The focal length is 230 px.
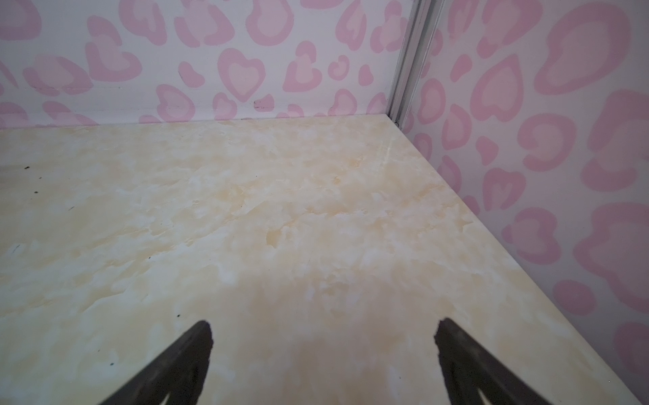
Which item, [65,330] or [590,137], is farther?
[590,137]

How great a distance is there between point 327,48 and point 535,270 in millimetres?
418

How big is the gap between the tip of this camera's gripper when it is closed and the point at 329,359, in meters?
0.09

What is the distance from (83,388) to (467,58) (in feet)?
1.66

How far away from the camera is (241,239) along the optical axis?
226 millimetres

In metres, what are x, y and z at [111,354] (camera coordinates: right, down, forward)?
(-0.144, 0.098, 0.155)

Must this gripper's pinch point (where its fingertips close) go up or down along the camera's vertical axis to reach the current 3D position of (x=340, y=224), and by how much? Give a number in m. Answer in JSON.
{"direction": "up", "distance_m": 0.027}

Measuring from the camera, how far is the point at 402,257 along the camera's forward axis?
226 millimetres

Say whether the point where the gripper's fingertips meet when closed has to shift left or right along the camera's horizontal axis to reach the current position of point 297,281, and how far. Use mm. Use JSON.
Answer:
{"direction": "left", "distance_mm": 21}

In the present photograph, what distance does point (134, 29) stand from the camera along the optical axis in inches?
12.26

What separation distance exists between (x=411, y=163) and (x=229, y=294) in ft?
0.94

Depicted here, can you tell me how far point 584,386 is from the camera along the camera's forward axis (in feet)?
0.54

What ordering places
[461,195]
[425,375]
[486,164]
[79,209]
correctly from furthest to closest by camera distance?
[461,195] → [486,164] → [79,209] → [425,375]

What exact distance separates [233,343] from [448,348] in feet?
0.47

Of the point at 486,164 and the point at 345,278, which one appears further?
the point at 486,164

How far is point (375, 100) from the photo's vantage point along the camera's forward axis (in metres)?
0.46

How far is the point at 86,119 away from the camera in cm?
36.4

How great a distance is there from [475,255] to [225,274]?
0.25 meters

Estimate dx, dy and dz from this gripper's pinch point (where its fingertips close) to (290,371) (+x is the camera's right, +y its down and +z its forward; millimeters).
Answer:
(-21, 59, 62)

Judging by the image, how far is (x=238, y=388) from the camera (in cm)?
14.8

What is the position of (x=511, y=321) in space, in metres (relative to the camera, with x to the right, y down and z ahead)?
(0.160, 0.094, 0.192)

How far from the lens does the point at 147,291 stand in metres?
0.18

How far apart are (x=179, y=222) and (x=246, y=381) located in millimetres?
156

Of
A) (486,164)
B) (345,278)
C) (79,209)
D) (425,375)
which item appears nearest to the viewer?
(425,375)

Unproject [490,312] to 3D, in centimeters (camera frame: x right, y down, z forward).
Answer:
(14.5, 8.9, 19.6)

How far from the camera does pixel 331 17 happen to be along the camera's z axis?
0.36m

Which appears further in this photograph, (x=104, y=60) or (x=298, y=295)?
(x=104, y=60)
